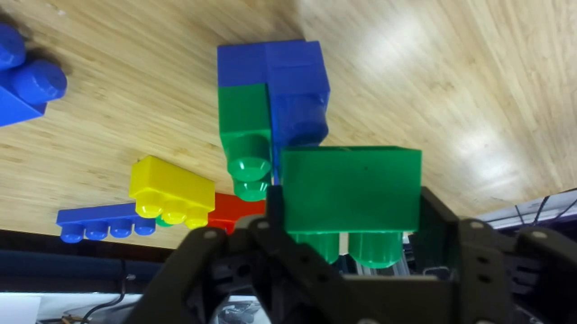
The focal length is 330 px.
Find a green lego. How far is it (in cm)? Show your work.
Location: (243, 100)
Opposite edges: (242, 85), (248, 201)
Apparent size = sqrt((248 - 242)^2 + (201 - 85)^2) = 116 px
Actual size: about 7.8 cm
Depth = focal length * actual size / apparent size = 330 * 7.8 / 116 = 22.2 cm
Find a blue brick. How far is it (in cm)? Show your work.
Location: (89, 221)
Opposite edges: (104, 206), (107, 235)
Apparent size = sqrt((107 - 104)^2 + (235 - 206)^2) = 29 px
Actual size: about 4.0 cm
Depth = focal length * actual size / apparent size = 330 * 4.0 / 29 = 45.5 cm
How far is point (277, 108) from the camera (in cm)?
18.0
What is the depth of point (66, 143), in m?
0.32
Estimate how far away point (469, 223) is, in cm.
12.6
